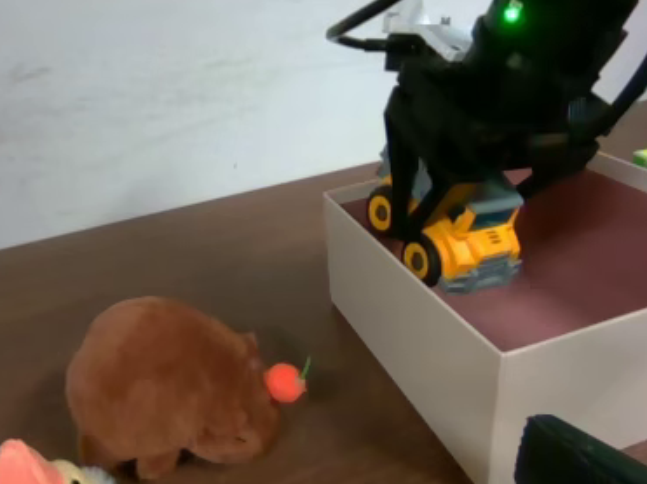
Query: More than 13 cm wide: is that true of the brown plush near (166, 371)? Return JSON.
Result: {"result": false}
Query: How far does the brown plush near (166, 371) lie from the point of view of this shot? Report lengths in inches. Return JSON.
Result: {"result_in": 11.1}
